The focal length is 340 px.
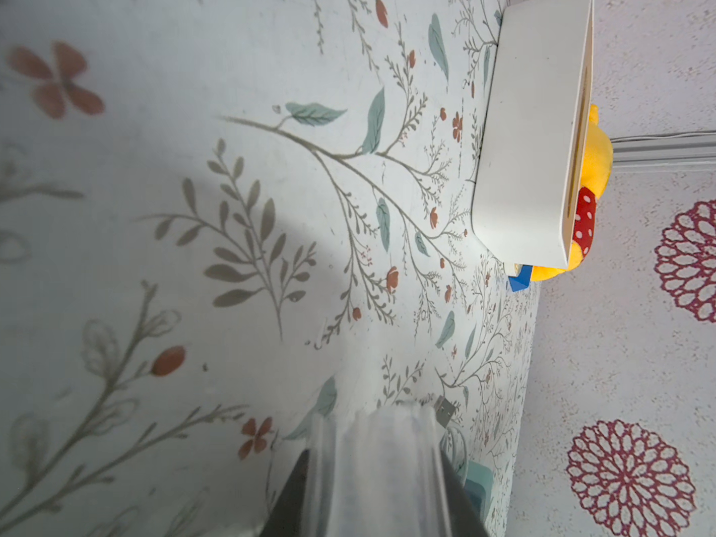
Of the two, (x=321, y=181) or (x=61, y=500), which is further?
(x=321, y=181)

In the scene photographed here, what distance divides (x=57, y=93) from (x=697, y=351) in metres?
0.765

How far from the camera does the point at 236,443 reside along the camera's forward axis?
92mm

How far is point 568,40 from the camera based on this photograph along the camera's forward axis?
22.5 cm

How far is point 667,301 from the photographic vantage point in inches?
21.27

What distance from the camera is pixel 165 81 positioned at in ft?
0.243

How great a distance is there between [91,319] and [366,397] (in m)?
0.101

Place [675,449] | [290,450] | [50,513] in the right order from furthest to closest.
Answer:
[675,449], [290,450], [50,513]

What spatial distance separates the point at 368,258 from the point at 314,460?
0.239ft

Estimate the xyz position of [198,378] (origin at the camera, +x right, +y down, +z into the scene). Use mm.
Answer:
(-38, 25, 83)

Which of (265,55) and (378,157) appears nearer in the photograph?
(265,55)

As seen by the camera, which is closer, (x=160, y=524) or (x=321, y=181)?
(x=160, y=524)

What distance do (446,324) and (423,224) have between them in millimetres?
68

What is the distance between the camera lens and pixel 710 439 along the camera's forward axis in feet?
1.588

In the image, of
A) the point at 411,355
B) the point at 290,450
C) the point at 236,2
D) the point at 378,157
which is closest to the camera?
the point at 236,2

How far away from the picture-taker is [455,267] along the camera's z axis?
208 millimetres

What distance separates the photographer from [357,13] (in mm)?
118

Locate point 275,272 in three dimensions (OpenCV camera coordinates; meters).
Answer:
(-0.024, 0.001, 0.099)

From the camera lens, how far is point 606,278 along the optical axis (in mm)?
596

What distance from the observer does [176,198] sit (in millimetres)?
77

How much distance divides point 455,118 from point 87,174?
0.177 meters

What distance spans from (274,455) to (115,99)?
0.302ft

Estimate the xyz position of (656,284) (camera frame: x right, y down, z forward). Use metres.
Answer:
(0.520, 0.026, 0.553)
